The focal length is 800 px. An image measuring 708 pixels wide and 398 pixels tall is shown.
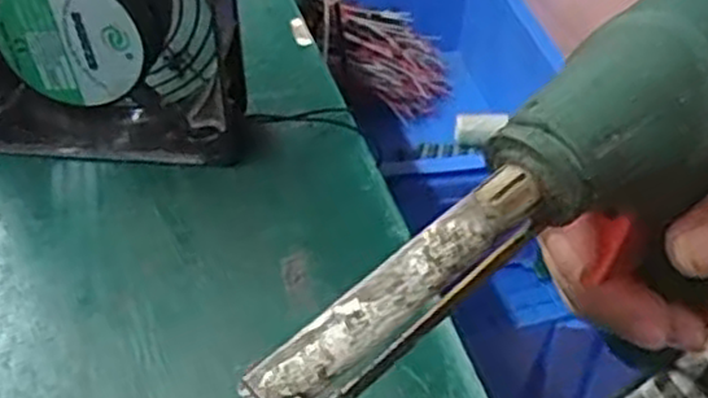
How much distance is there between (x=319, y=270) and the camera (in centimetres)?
29.1

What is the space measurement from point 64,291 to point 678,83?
0.670 ft

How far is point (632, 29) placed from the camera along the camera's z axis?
20.8 centimetres

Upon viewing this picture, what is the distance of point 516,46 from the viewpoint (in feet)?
4.19

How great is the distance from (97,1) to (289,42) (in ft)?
0.48

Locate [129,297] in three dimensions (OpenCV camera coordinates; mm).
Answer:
(-79, 35, 276)

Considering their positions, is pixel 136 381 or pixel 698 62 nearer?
pixel 698 62

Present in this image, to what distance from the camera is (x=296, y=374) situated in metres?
0.17

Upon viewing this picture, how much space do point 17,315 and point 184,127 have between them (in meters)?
0.10

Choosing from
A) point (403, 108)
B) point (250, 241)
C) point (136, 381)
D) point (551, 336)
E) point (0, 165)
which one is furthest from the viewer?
point (403, 108)

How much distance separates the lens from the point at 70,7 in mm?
281

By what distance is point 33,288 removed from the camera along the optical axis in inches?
11.06

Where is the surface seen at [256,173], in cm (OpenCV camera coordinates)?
(-4.1, -1.1, 32.9)

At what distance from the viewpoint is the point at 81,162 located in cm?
33.3

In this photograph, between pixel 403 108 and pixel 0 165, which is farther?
pixel 403 108

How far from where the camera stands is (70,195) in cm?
32.2

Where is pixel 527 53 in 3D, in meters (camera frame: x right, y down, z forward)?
(0.256, -0.223, 1.282)

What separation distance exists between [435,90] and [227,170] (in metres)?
0.91

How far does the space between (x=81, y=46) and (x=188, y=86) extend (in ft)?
0.22

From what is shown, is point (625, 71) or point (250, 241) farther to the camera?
point (250, 241)

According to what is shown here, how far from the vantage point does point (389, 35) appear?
1188 mm

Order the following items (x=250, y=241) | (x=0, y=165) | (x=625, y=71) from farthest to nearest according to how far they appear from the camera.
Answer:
1. (x=0, y=165)
2. (x=250, y=241)
3. (x=625, y=71)

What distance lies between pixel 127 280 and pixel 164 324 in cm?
2.5
